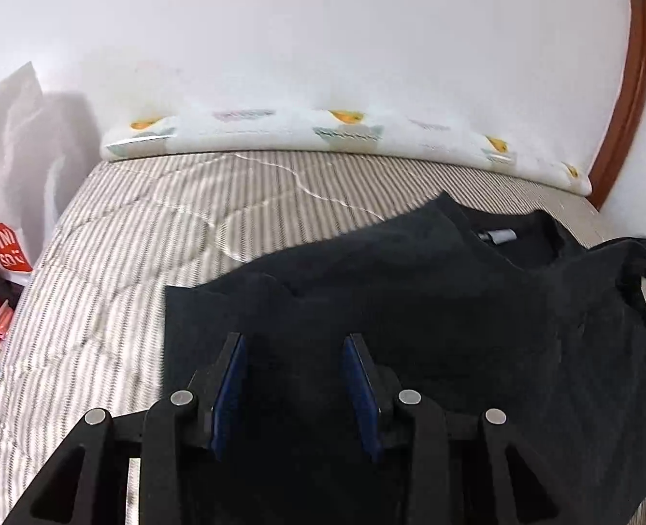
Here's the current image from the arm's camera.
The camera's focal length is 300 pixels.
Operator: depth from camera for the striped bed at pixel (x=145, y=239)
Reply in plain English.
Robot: The distance between the lens and the striped bed at pixel (x=145, y=239) is 215 mm.
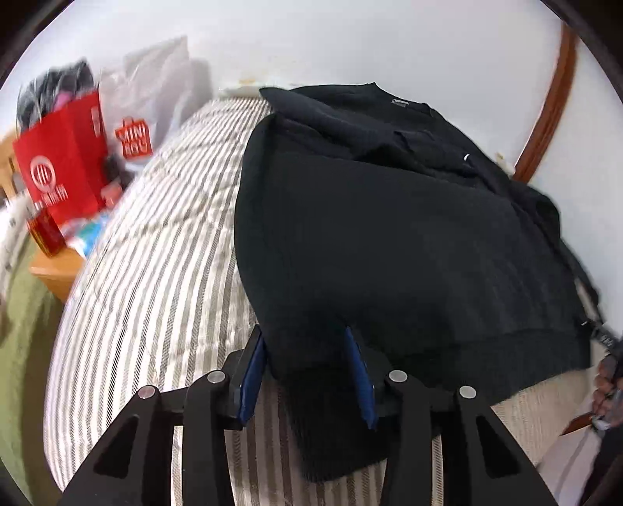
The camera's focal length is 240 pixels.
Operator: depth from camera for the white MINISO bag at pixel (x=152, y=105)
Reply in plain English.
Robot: The distance between the lens and the white MINISO bag at pixel (x=152, y=105) is 310 mm.
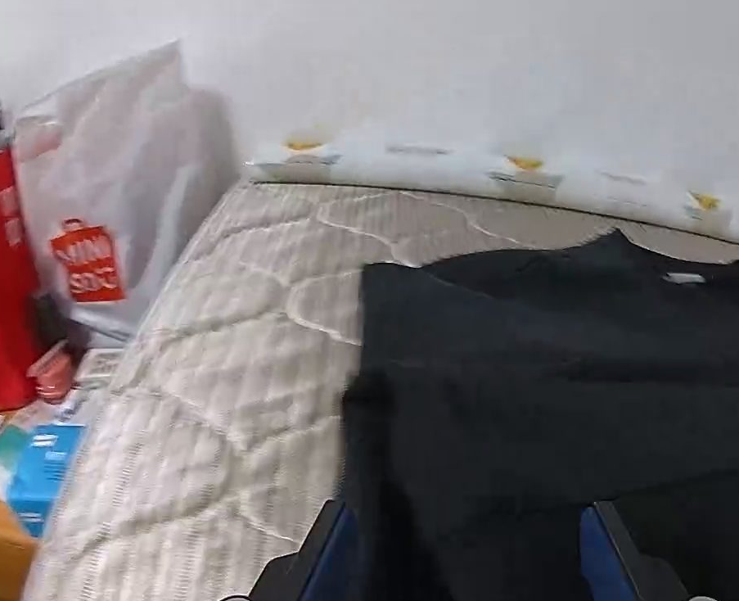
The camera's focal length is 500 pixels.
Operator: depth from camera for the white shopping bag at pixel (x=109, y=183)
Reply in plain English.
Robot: The distance between the lens and the white shopping bag at pixel (x=109, y=183) is 458 mm.
